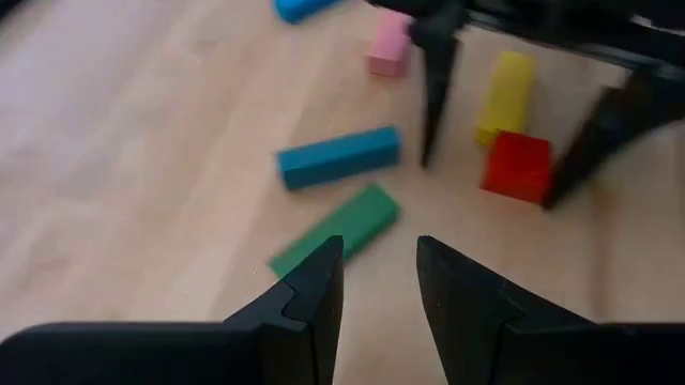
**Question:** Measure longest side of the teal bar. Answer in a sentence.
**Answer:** Based on the photo, the length of the teal bar is estimated at 71 mm.

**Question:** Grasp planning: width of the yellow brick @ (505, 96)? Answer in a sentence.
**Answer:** The width of the yellow brick @ (505, 96) is 27 mm.

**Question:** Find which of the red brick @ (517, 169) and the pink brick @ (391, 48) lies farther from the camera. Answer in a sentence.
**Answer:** Of the red brick @ (517, 169) and the pink brick @ (391, 48), the one sitting further away is the pink brick.

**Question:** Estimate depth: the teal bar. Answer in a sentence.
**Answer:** The teal bar sits 199 mm from the camera.

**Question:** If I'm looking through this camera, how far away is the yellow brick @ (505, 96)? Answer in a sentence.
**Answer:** The depth of the yellow brick @ (505, 96) is 224 mm.

